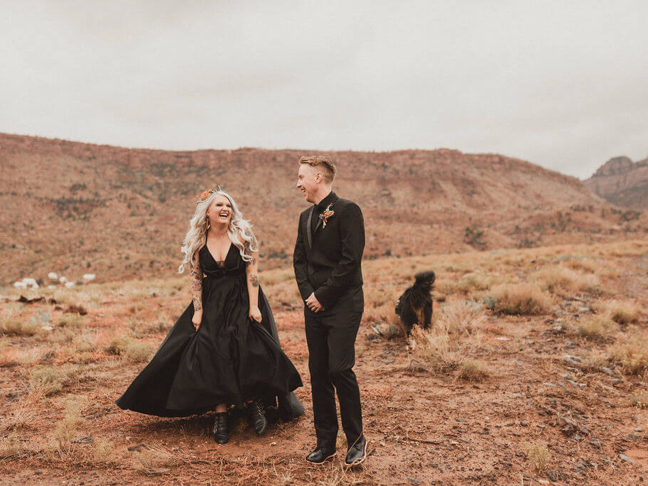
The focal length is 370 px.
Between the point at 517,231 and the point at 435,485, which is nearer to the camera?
the point at 435,485

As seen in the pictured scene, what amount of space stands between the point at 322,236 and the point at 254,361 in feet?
5.22

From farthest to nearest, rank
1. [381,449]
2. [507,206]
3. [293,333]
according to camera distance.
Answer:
1. [507,206]
2. [293,333]
3. [381,449]

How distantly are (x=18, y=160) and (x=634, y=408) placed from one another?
61.5 meters

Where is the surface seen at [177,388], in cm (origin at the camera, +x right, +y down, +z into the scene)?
(-146, 145, 368)

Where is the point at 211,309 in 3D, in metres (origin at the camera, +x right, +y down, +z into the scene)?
(-1.19, 0.70, 3.91)

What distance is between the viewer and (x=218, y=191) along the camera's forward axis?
4132 mm

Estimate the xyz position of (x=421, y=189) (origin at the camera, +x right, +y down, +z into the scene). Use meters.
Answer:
(15.09, -8.30, 58.09)

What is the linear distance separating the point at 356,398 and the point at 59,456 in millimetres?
2873

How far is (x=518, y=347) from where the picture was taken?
653cm

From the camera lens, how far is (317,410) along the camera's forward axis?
326cm

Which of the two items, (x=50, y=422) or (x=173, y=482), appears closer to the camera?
(x=173, y=482)

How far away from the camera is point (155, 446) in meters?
3.60

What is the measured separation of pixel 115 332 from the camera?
8.10m

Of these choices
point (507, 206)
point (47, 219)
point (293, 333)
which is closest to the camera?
point (293, 333)

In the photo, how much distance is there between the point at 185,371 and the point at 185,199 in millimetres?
46960

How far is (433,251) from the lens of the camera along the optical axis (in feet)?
122

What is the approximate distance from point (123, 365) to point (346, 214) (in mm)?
5444

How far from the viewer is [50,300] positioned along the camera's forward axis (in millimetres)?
11634

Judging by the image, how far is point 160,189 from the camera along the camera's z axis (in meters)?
49.1

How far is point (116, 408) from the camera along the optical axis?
184 inches

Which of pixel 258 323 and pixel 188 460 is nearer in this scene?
pixel 188 460

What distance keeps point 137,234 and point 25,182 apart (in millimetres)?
19153
